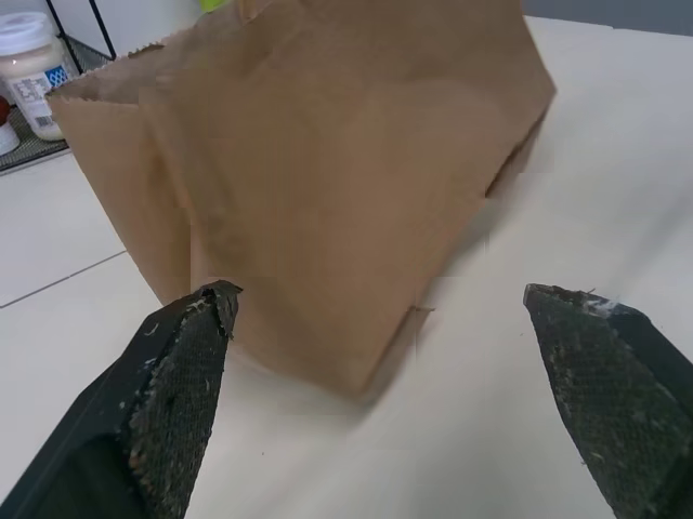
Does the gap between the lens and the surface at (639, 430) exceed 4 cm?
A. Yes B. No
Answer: A
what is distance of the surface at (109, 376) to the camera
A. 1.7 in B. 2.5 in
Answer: B
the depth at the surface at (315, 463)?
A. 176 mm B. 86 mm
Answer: A
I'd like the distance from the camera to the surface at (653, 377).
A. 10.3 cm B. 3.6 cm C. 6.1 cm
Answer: C
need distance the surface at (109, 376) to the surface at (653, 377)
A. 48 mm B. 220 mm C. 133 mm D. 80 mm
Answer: D
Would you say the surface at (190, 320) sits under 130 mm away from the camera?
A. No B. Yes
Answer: B
